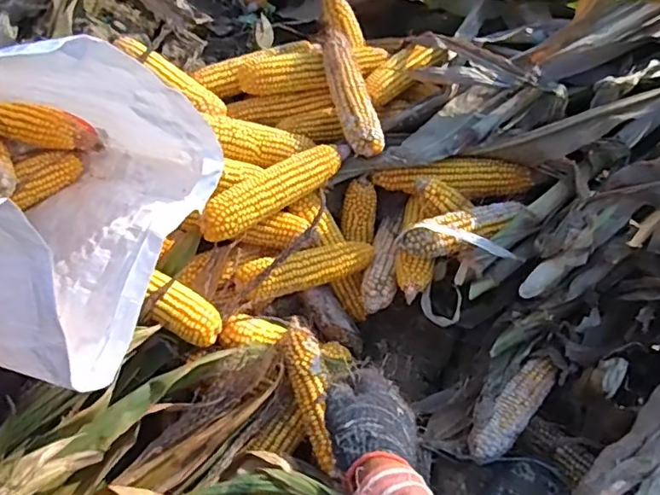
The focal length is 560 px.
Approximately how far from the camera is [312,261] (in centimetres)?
70.6

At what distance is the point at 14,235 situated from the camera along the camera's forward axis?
45.5 centimetres

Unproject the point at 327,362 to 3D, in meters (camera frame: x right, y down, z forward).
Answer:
(-0.003, 0.137, 0.672)

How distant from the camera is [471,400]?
67.8cm

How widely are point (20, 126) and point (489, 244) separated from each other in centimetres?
58.7

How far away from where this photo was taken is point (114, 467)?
625 mm

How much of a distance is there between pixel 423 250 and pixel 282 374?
0.728ft

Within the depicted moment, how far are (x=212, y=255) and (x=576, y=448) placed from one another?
0.498 meters

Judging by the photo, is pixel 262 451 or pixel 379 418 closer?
pixel 379 418

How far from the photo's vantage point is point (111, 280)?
597 mm

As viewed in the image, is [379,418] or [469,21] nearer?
[379,418]

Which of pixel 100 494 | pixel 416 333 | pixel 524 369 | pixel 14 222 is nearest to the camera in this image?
pixel 14 222

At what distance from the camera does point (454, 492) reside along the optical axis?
64.2cm

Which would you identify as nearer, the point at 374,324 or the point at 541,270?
the point at 541,270

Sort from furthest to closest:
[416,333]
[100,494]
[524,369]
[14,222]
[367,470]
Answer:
[416,333] > [524,369] > [100,494] > [14,222] > [367,470]

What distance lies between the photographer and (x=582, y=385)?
25.76 inches

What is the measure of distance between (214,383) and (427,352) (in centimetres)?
28.8

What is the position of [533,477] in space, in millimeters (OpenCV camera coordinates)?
(227, 257, 626)

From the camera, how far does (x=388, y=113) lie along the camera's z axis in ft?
2.640

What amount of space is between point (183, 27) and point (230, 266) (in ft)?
1.398

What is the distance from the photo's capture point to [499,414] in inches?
25.41

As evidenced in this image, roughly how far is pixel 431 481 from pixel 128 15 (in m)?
0.794

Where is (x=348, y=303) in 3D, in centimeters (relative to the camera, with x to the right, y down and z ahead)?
(2.6, 7.8, 78.1)
